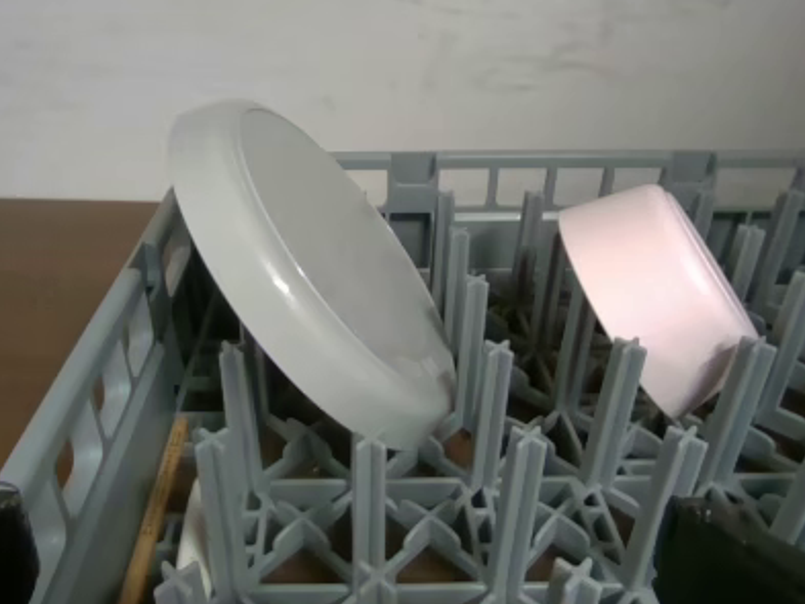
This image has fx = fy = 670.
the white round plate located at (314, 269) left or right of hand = left
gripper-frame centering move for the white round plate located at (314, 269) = 0.5 inches to the left, 1.1 inches down
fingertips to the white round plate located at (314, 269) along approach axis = 6.2 inches
